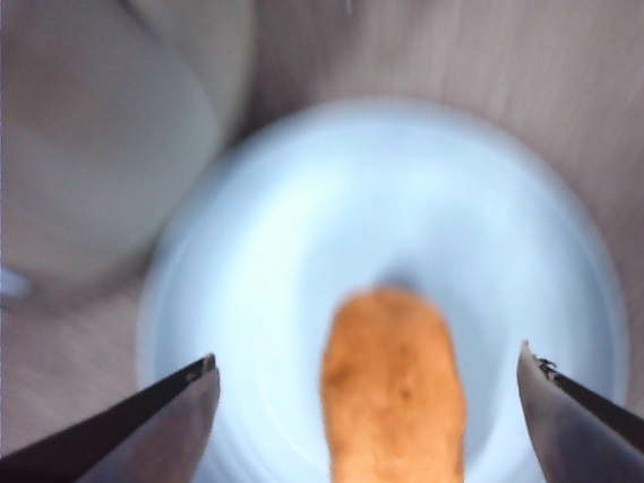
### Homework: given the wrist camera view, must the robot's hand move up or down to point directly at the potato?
down

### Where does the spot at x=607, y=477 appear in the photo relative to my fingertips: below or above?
below

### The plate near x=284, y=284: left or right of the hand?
left

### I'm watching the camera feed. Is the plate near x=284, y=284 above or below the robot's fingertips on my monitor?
above

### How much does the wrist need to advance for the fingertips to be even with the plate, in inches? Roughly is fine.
4

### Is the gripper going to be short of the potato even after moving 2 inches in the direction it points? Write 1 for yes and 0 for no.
0

